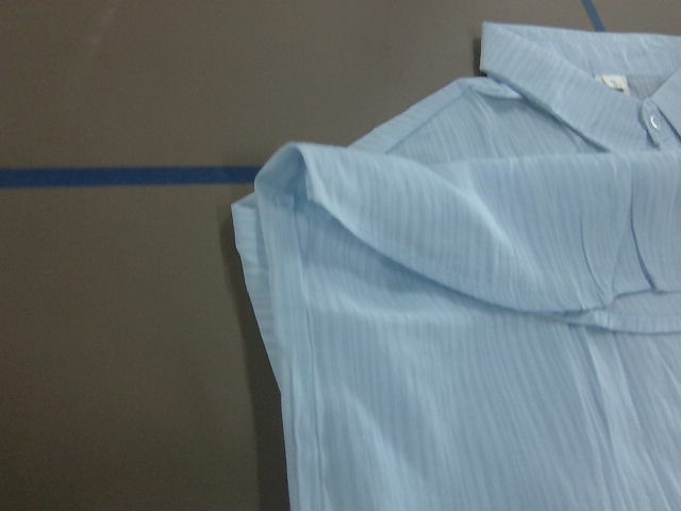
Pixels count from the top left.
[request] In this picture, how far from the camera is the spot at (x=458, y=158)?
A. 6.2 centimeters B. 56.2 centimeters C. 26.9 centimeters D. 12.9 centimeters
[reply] C
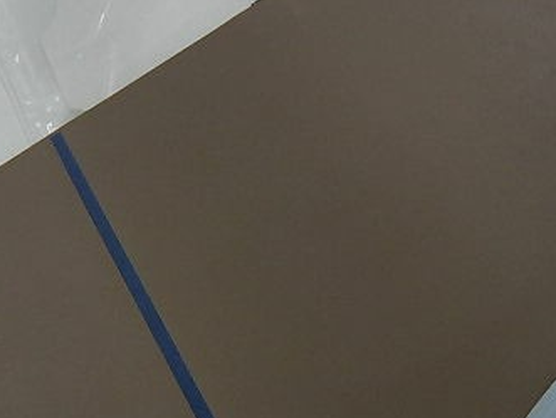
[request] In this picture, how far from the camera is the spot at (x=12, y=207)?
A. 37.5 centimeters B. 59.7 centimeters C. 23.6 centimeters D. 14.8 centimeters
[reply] B
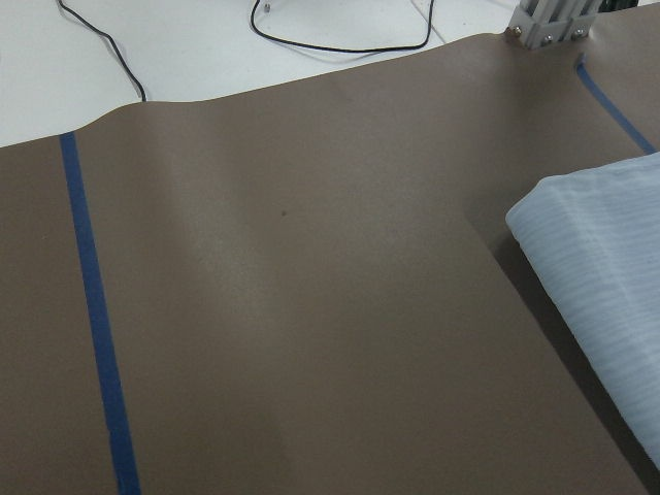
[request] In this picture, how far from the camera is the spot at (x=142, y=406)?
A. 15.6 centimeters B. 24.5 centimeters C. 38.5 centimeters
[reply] B
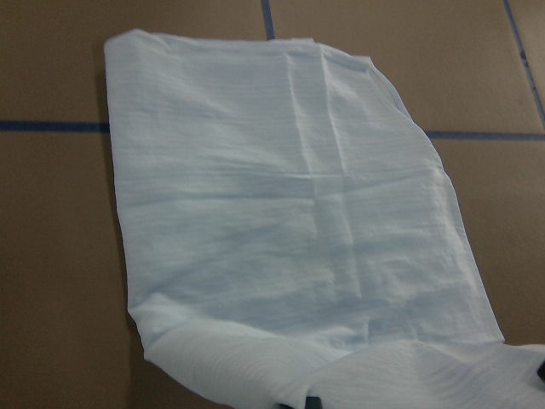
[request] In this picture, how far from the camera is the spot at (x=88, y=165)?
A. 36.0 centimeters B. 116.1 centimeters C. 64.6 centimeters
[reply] A
